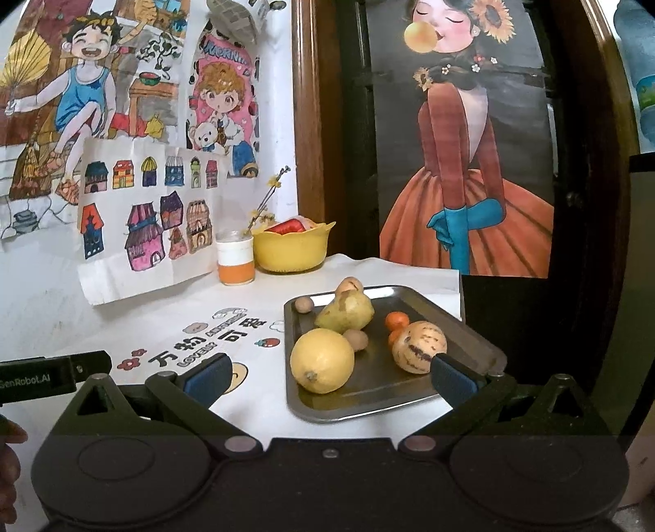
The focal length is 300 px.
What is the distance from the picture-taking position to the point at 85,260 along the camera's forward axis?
348 mm

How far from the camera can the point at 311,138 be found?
0.762 metres

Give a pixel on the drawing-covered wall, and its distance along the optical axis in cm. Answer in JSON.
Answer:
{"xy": [287, 135], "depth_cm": 78.7}

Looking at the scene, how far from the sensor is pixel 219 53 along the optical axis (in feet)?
1.742

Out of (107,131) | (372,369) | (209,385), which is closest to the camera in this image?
(209,385)

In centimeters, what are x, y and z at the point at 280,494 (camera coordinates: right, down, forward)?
(-0.8, 3.5, 4.2)

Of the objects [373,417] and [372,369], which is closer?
[373,417]

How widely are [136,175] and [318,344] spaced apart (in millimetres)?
414

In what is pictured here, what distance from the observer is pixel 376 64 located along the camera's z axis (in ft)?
2.713

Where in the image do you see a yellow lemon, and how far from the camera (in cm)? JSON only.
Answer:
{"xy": [322, 360], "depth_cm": 24.0}

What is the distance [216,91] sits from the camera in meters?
0.556

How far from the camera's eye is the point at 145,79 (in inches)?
14.88

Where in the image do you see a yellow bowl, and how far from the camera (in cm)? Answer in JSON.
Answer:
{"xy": [292, 253], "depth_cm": 65.2}

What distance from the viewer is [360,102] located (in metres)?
0.886

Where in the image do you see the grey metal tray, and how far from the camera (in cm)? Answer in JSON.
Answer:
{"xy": [459, 327], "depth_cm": 32.7}

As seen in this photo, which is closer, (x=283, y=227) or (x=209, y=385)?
(x=209, y=385)

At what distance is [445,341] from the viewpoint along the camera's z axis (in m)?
0.258

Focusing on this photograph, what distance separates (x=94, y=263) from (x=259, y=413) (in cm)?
35.5

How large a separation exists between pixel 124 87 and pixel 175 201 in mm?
240

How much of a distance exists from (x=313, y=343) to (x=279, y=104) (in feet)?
2.523

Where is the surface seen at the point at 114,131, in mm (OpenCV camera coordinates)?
(-350, -244, 358)
